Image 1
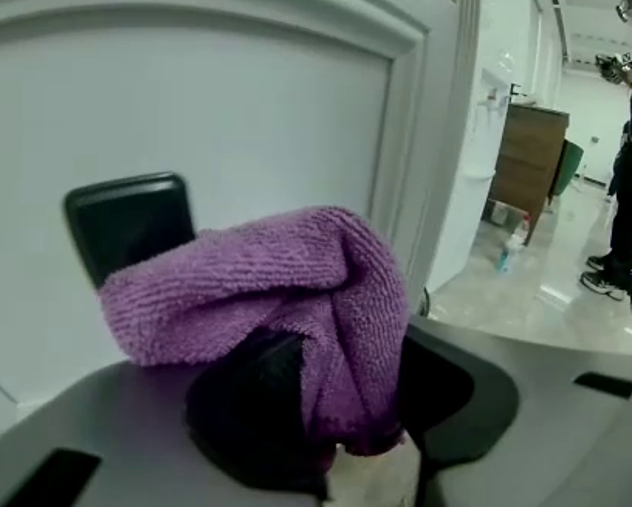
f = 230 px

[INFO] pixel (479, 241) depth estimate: 1115 millimetres.
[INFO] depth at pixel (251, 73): 60 millimetres.
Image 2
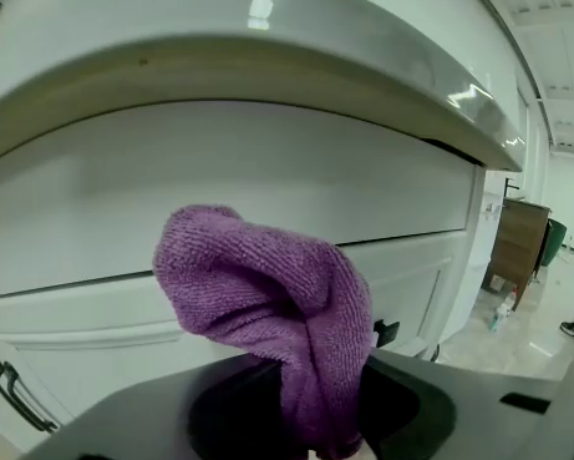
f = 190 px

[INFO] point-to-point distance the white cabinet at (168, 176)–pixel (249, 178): 45 millimetres.
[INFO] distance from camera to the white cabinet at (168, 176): 98 millimetres.
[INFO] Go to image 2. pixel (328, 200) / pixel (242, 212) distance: 58 millimetres.
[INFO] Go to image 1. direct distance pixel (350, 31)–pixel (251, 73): 43 millimetres.
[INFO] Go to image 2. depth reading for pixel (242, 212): 114 millimetres.
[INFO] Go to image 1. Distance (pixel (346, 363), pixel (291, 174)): 71 millimetres.
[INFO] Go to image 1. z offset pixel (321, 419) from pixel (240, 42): 36 millimetres.
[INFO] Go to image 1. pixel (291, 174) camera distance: 88 millimetres.
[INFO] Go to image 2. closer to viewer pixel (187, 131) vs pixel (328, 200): Pixel (187, 131).
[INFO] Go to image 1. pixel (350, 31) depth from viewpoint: 63 millimetres.
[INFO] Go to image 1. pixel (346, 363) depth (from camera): 77 millimetres.
